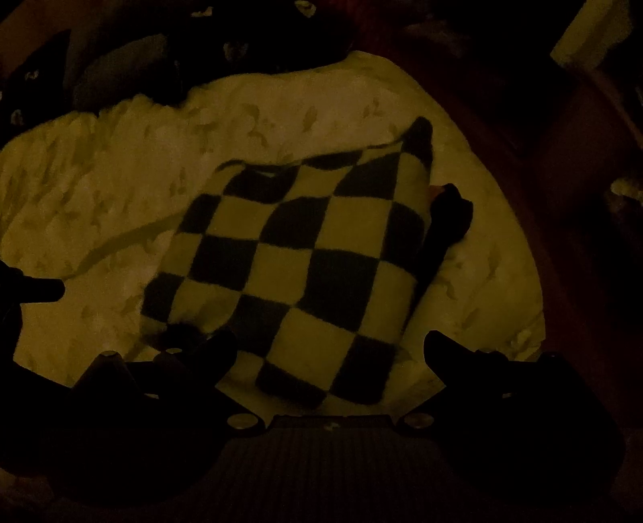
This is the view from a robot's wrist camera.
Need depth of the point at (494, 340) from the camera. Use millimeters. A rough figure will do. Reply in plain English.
The camera is separated from the point at (494, 340) by 307 millimetres.
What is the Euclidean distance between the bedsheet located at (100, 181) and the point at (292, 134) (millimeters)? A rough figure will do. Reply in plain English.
As the crow flies, the bedsheet located at (100, 181) to the point at (292, 134) is 304 millimetres.
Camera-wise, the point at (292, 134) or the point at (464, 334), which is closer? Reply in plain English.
Of the point at (292, 134) and the point at (464, 334), nearest the camera position is the point at (464, 334).
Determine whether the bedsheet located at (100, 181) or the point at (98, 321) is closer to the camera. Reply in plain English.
Of the bedsheet located at (100, 181) and the point at (98, 321), the lower depth value goes to the point at (98, 321).
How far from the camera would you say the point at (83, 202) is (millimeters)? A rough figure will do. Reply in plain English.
In this image, the depth of the point at (83, 202) is roughly 332 millimetres.
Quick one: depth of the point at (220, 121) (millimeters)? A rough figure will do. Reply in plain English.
The point at (220, 121) lies at roughly 363 millimetres from the camera.
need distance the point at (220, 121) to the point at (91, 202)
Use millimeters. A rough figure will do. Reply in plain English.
The segment joining the point at (220, 121) and the point at (91, 202) has a length of 228 millimetres.
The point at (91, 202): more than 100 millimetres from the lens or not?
yep
